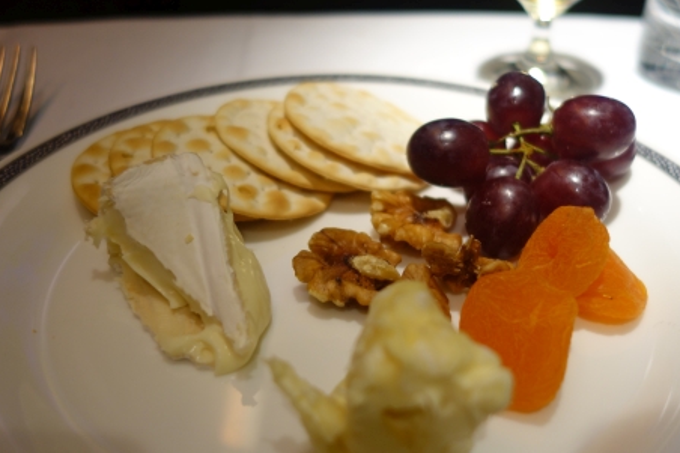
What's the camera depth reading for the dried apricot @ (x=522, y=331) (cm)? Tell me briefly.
It's roughly 19 centimetres from the lens.
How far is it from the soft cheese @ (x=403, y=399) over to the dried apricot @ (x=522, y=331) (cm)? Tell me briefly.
approx 5 centimetres
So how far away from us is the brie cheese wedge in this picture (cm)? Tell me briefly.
It's 21 centimetres away.
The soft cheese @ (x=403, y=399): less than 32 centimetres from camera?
yes
